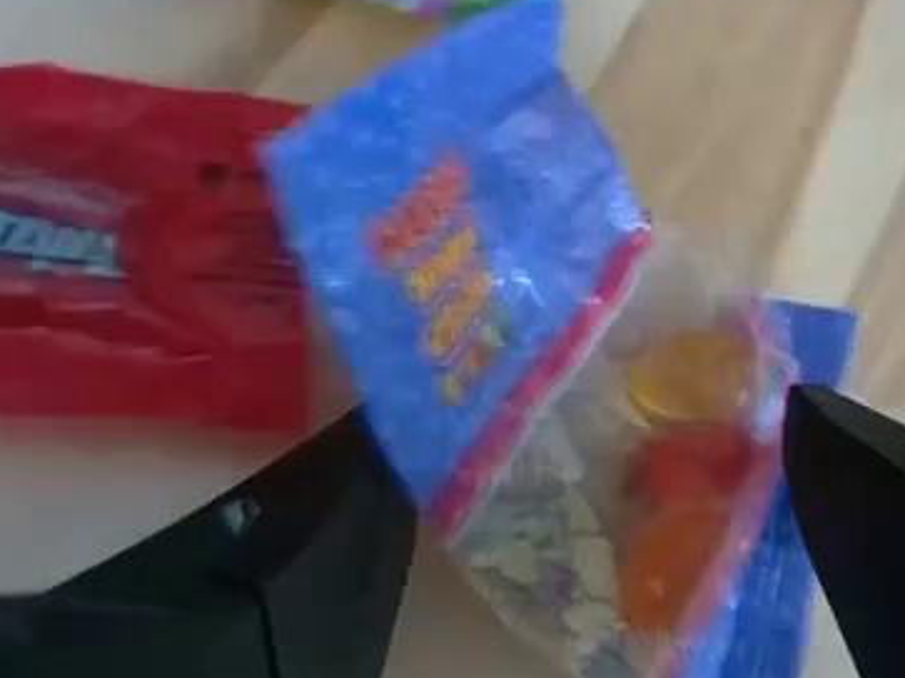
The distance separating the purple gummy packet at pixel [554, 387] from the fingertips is 14 mm.
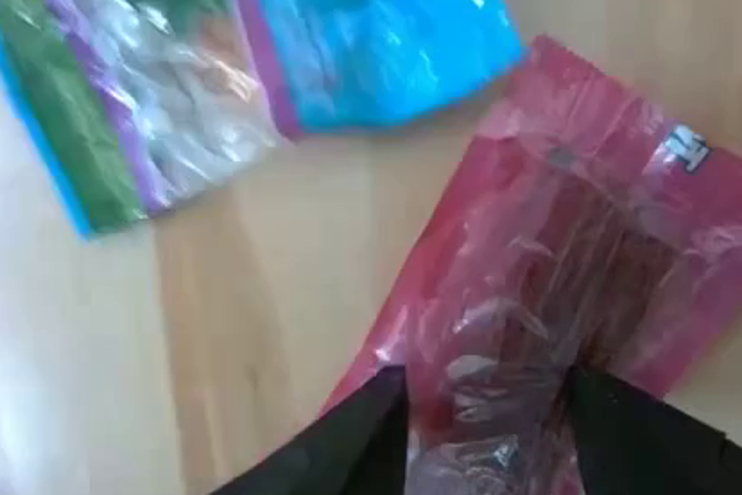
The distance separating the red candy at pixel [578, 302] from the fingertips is 23 mm.
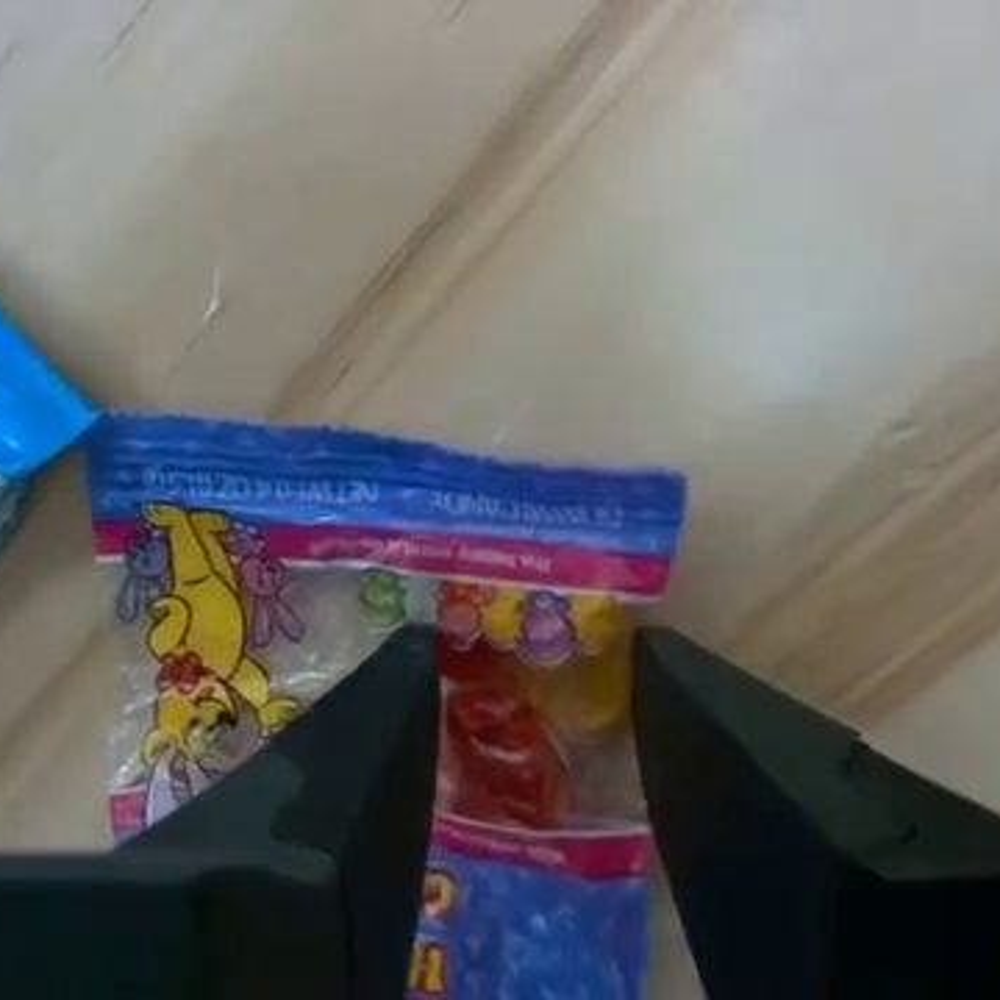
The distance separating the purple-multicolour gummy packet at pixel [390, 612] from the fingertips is 19 mm.
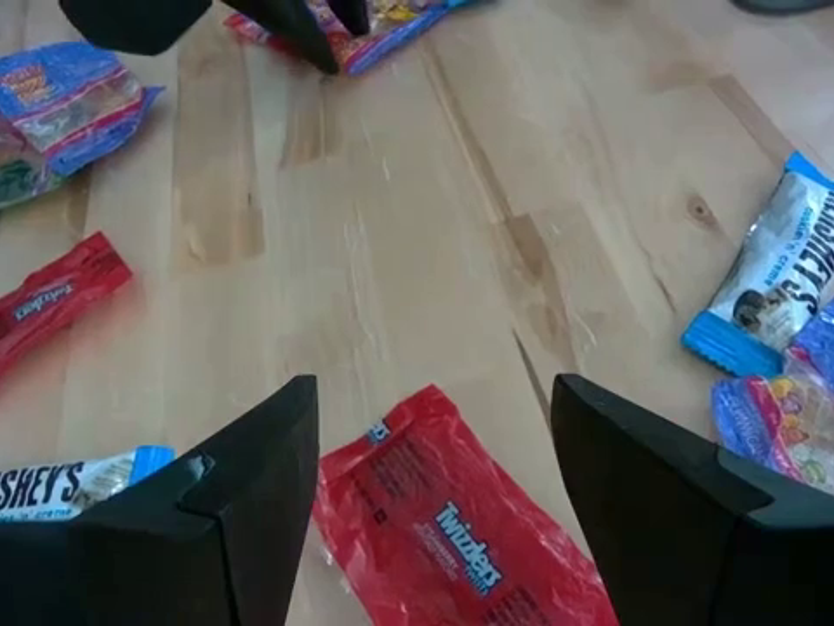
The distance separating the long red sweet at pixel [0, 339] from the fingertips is 210 mm.
